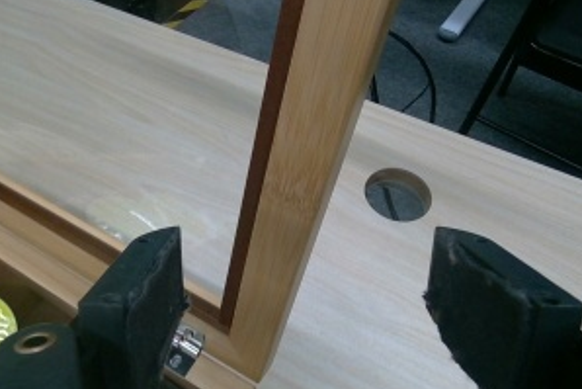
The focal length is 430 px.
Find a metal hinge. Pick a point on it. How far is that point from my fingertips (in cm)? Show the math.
Where the fingertips would meet: pixel (302, 251), depth ≈ 11.2 cm
Metal hinge: pixel (188, 341), depth ≈ 18.2 cm
Forward = object depth - fingertip depth = 18.2 - 11.2 = 7.0 cm
Right of the fingertips ≈ -4.3 cm
Down from the fingertips ≈ 4.3 cm
Total distance = sqrt(forward^2 + right^2 + down^2) = sqrt(7.0^2 + (-4.3)^2 + 4.3^2) = 9.3 cm
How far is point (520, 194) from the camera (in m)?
0.320
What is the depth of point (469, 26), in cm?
150.1
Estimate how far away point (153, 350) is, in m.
0.080
